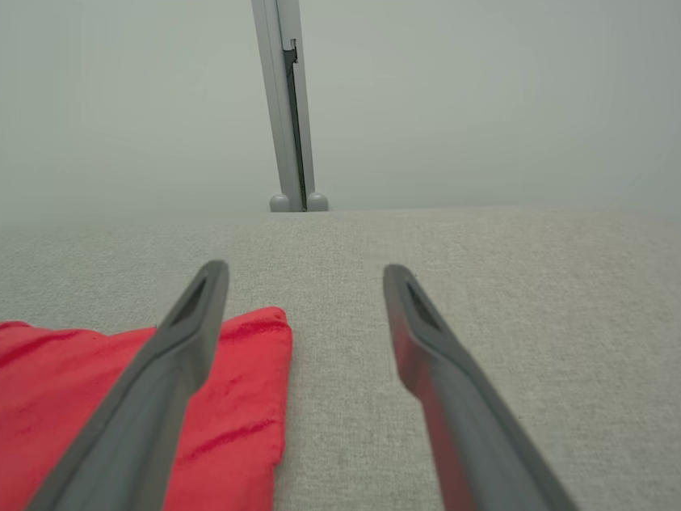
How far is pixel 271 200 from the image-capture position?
73.3cm

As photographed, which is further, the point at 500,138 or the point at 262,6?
the point at 500,138

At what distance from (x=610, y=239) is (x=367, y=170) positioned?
40.5 cm

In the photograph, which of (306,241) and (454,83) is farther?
(454,83)

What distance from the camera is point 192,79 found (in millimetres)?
620

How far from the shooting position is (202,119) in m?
0.66

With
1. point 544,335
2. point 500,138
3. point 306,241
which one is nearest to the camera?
point 544,335

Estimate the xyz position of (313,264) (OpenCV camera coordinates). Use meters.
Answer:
(-0.025, 0.008, 0.352)

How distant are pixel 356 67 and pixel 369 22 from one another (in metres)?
0.06

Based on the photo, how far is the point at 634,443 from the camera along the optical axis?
21.4 centimetres

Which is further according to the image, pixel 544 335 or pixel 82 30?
pixel 82 30

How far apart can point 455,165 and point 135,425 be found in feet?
2.24

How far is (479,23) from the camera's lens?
1.833 feet

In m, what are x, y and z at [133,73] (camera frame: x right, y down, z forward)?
(-0.340, -0.299, 0.617)

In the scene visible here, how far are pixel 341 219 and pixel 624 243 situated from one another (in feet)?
0.86

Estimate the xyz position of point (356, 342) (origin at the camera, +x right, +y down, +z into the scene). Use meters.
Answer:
(0.011, 0.059, 0.271)

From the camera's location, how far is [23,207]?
2.551 ft

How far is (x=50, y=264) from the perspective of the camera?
0.37m

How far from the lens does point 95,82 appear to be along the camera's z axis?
0.63m

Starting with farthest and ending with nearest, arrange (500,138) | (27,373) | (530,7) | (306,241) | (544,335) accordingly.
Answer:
(500,138) > (530,7) > (306,241) > (544,335) > (27,373)

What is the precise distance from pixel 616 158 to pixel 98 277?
756mm

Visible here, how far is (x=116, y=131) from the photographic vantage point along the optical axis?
0.68 metres

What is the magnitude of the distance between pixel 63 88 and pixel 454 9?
64.2cm
